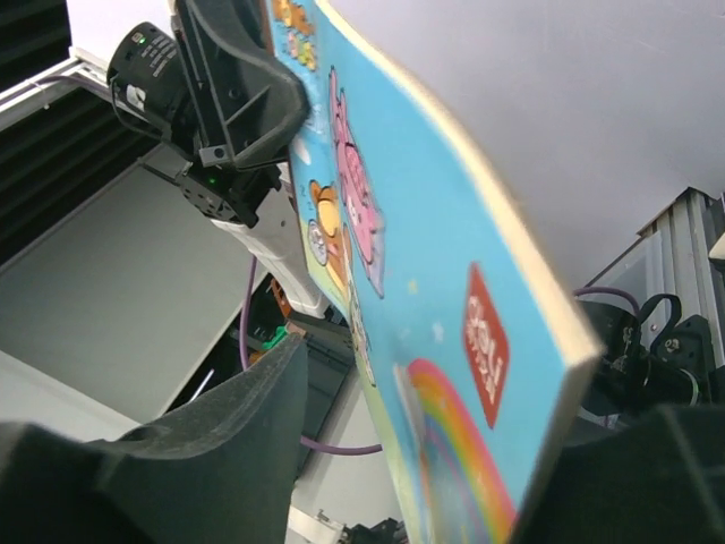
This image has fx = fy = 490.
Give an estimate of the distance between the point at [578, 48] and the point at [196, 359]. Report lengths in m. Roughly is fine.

2.4 meters

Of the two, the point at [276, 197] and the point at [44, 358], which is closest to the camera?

the point at [276, 197]

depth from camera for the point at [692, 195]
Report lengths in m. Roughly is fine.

0.6 meters

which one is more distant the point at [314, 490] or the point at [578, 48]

the point at [314, 490]

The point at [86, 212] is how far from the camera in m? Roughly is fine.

2.9 meters

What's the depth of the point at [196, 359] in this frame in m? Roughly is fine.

2.5 meters

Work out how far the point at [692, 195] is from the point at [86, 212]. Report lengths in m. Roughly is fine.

3.1 meters

